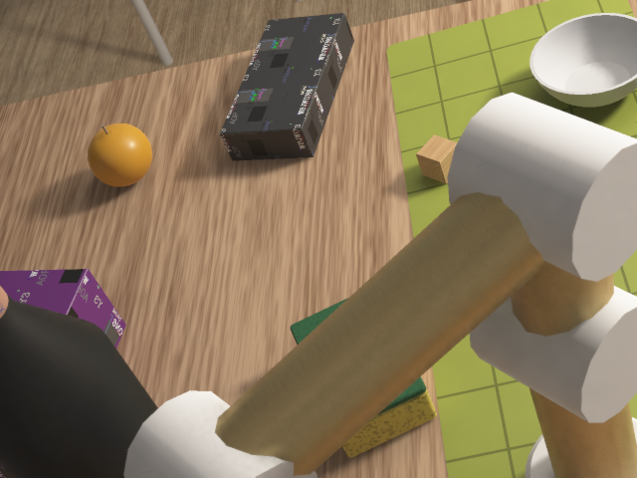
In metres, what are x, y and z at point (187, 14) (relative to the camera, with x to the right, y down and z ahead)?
(-0.353, -0.606, 3.030)

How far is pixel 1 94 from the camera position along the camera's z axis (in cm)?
304.3

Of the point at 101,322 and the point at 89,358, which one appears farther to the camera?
the point at 101,322

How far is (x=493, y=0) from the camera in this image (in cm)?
111.2

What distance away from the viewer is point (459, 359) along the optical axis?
0.829 metres

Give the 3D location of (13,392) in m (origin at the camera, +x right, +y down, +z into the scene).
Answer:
(-0.156, 0.079, 0.573)

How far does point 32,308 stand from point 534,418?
36.4 centimetres

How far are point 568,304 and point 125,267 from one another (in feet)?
1.791

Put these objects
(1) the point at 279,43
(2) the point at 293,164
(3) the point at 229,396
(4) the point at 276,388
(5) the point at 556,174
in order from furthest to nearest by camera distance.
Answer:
1. (1) the point at 279,43
2. (2) the point at 293,164
3. (3) the point at 229,396
4. (4) the point at 276,388
5. (5) the point at 556,174

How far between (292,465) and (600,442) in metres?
0.192

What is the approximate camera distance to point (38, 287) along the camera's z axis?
910 millimetres

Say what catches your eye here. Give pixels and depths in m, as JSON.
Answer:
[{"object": "box", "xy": [289, 89], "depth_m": 1.054}]

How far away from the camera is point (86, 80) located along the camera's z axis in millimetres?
2963

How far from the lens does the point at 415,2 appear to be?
9.025 ft

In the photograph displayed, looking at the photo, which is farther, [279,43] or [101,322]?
[279,43]

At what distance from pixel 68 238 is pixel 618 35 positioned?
0.536 meters

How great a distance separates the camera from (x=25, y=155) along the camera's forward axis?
1175 mm

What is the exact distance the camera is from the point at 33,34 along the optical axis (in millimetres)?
3208
